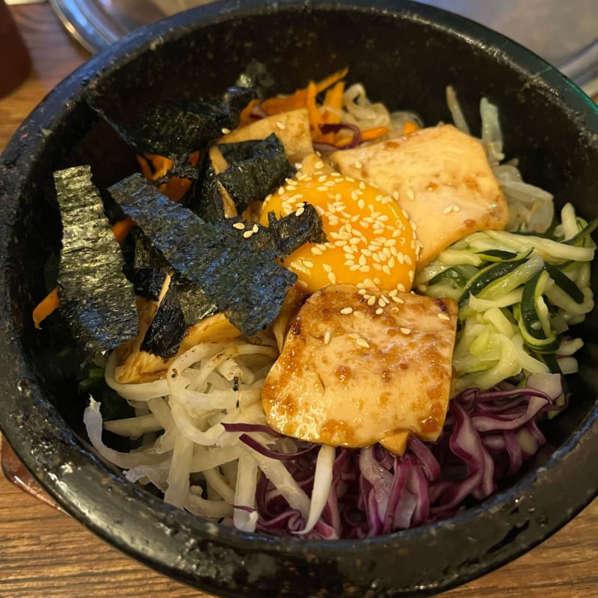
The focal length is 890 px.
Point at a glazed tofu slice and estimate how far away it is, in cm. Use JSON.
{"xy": [363, 368], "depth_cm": 22.9}
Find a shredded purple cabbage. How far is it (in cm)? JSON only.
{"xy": [422, 469], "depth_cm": 22.5}
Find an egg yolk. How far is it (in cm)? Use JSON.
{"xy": [348, 234], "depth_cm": 25.5}
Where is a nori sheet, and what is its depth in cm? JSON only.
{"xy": [222, 252], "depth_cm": 23.6}
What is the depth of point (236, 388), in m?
0.23
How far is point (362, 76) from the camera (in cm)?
30.3
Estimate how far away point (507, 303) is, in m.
0.25
